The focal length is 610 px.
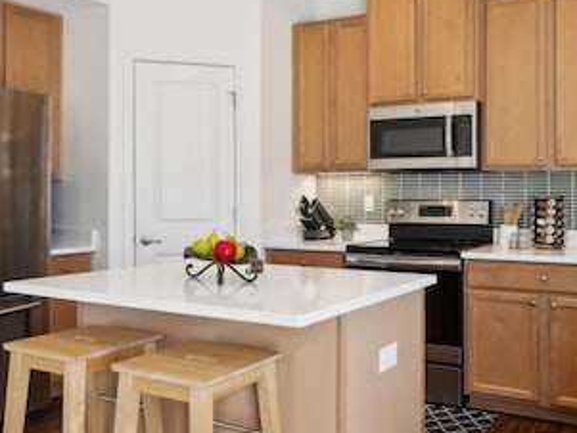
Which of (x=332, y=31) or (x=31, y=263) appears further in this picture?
(x=332, y=31)

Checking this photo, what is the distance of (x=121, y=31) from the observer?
153 inches

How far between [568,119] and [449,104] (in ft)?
2.30

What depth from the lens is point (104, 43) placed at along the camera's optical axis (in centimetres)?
389

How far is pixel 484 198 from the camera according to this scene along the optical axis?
3.75 metres

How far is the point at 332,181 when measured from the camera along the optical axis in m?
4.46

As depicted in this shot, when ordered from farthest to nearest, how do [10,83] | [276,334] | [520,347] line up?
[10,83], [520,347], [276,334]

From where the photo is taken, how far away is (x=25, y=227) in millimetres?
3401

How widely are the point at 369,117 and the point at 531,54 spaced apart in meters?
1.10

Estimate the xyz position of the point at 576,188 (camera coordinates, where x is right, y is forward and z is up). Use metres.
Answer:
(1.73, 3.42, 0.17)

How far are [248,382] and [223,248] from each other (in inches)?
19.8

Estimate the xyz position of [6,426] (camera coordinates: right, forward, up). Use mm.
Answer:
(-861, 2128, -657)

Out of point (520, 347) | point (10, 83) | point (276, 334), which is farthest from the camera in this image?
point (10, 83)

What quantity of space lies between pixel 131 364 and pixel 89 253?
2218 mm

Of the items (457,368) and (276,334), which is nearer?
(276,334)

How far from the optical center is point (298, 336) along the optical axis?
6.25 ft

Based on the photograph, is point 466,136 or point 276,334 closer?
point 276,334

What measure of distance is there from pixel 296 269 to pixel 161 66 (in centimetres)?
197

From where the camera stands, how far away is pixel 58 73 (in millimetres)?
4094

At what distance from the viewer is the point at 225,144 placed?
13.1 feet

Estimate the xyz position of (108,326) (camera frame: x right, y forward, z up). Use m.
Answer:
(-0.61, 2.30, -0.38)

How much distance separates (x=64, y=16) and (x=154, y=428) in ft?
9.56

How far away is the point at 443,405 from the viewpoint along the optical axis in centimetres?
332
